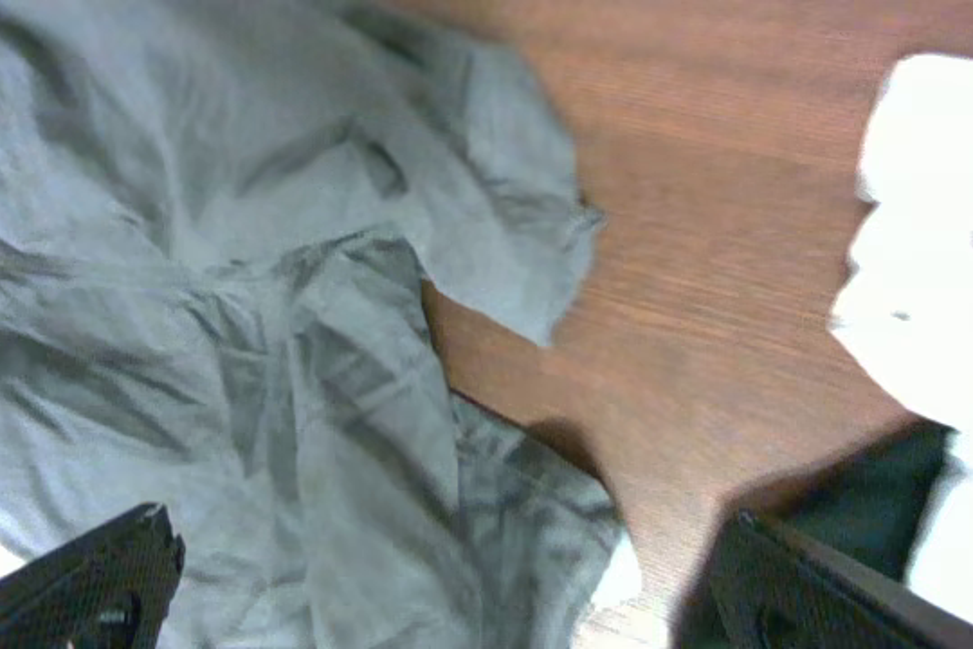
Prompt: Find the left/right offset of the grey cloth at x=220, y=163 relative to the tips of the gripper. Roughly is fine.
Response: 13 cm to the left.

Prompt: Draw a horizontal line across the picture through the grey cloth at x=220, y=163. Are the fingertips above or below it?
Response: Below.

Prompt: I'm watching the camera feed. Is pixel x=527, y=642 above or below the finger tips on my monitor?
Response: Below.

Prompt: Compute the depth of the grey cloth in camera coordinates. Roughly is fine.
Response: ~33 cm.

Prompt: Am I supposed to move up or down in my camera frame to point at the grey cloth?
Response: Up.

